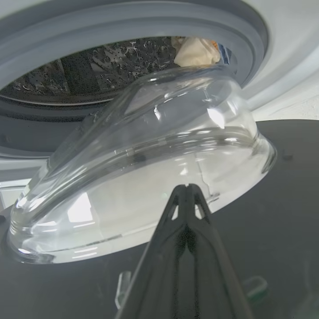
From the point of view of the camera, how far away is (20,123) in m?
0.30

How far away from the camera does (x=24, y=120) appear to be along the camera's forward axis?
1.014 ft

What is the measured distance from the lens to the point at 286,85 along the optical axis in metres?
0.29

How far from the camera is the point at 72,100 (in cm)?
40.7

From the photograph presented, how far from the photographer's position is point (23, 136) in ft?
0.97

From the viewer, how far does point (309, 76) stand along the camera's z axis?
26.4cm

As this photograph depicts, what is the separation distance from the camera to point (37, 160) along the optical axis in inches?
13.36
